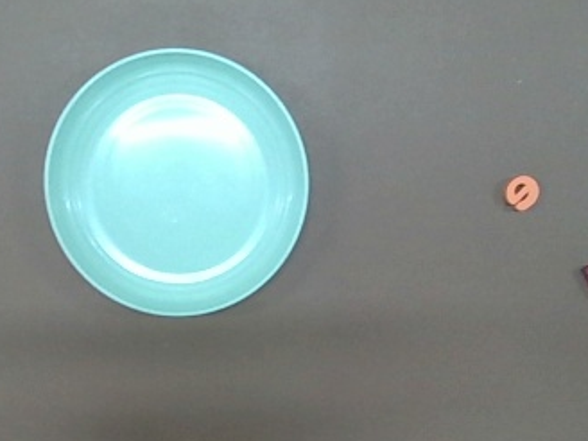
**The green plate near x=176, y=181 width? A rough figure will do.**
I'd estimate 19 cm.

